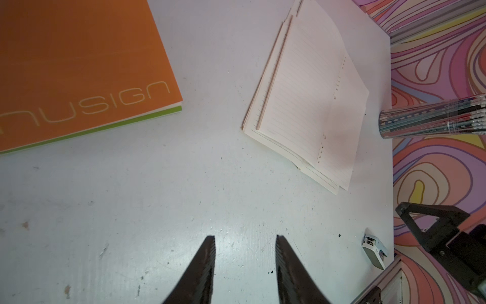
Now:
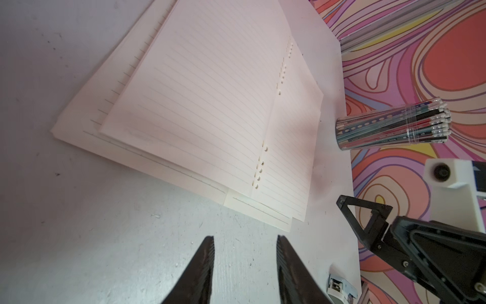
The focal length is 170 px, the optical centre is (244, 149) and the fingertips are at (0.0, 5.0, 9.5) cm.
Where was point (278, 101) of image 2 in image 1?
[333, 104]
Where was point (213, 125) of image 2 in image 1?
[299, 124]
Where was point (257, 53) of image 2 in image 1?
[321, 73]
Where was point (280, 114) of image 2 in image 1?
[335, 113]
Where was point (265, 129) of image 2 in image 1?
[324, 124]
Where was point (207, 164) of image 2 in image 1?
[296, 146]
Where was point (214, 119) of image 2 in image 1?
[300, 121]
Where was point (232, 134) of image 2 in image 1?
[307, 129]
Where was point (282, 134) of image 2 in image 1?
[336, 127]
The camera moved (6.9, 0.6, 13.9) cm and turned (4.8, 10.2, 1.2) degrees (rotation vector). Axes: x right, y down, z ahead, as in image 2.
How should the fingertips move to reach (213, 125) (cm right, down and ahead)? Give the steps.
Match in image 1: (299, 124)
Lens distortion: small
Without the rotation = (299, 124) rotated by (-4.8, -10.2, -1.2) degrees = (266, 138)
Shift in x = 266 - 213 = 53 px
Pixels from centre = 266 - 244 = 22 px
Depth = (focal length * move right - pixels from centre * move ahead) / shift = (170 * 6.9 - 22 * 13.9) / 53 = (1173 - 305.8) / 53 = 867.2 / 53 = 16.4 cm
Right of the camera = (x - centre x) * depth / focal length = (213 - 244) * 16.4 / 170 = -3.0 cm
Down from the camera = (y - centre y) * depth / focal length = (125 - 149) * 16.4 / 170 = -2.3 cm
Offset = (right, down, depth) - fingertips = (-3.0, -2.3, 16.4) - (0.0, 5.0, 9.5) = (-3.0, -7.3, 6.9) cm
Between the fingers? no
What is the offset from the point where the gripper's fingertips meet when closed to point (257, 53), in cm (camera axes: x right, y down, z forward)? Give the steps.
Match in image 1: (321, 73)
Lens distortion: small
Without the rotation = (321, 73) rotated by (-4.8, -10.2, -1.2) degrees = (284, 92)
Shift in y = 92 - 53 = 39 px
Pixels from centre = 92 - 149 = -57 px
Depth = (focal length * move down - pixels from centre * move ahead) / shift = (170 * 0.6 - (-57) * 13.9) / 39 = (102 - (-792.3)) / 39 = 894.3 / 39 = 22.9 cm
Right of the camera: about 1.8 cm
Down from the camera: about -12.1 cm
Offset = (right, down, depth) - fingertips = (1.8, -12.1, 22.9) - (0.0, 5.0, 9.5) = (1.8, -17.1, 13.4) cm
Between the fingers? no
